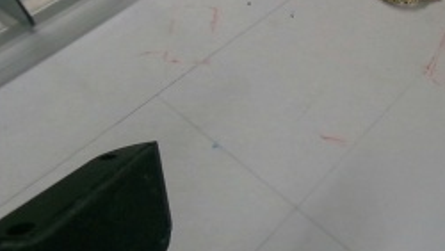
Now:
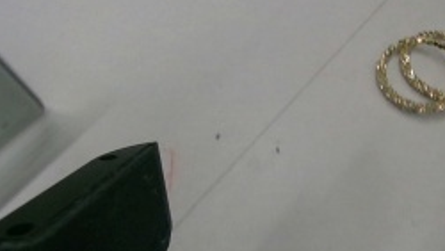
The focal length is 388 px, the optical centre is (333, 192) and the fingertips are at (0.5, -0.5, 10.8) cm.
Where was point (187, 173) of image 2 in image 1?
[226, 23]
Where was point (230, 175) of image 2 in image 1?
[256, 27]
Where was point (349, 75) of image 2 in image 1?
out of view
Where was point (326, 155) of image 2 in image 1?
[327, 22]
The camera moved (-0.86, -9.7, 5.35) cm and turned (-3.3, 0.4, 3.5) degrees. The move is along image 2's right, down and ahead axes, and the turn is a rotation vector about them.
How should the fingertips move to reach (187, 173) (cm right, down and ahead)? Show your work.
Match in image 1: (226, 23)
Lens distortion: small
Without the rotation = (226, 23) rotated by (3.3, -0.4, -3.5) degrees = (209, 3)
Disparity in y = 3 - 173 = -170 px
Pixels from centre = 3 - 192 = -189 px
Depth = (focal length * move down - pixels from centre * move ahead) / disparity = (388 * (-9.7) - (-189) * 5.35) / (-170) = (-3763.6 - (-1011.15)) / (-170) = -2752.45 / (-170) = 16.2 cm
Right of the camera = (x - centre x) * depth / focal length = (187 - 333) * 16.2 / 388 = -6.1 cm
Down from the camera = (y - centre y) * depth / focal length = (173 - 192) * 16.2 / 388 = -0.8 cm
Offset = (right, down, depth) - fingertips = (-6.1, -0.8, 16.2) - (0.5, -0.5, 10.8) = (-6.6, -0.3, 5.4) cm
Between the fingers? no
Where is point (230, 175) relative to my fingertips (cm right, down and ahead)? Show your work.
Match in image 1: (256, 27)
Lens distortion: small
Without the rotation = (256, 27) rotated by (3.3, -0.4, -3.5) degrees = (240, 5)
Disparity in y = 5 - 175 = -170 px
Pixels from centre = 5 - 192 = -187 px
Depth = (focal length * move down - pixels from centre * move ahead) / disparity = (388 * (-9.7) - (-187) * 5.35) / (-170) = (-3763.6 - (-1000.45)) / (-170) = -2763.15 / (-170) = 16.3 cm
Right of the camera = (x - centre x) * depth / focal length = (230 - 333) * 16.3 / 388 = -4.3 cm
Down from the camera = (y - centre y) * depth / focal length = (175 - 192) * 16.3 / 388 = -0.7 cm
Offset = (right, down, depth) - fingertips = (-4.3, -0.7, 16.3) - (0.5, -0.5, 10.8) = (-4.8, -0.2, 5.5) cm
Between the fingers? no
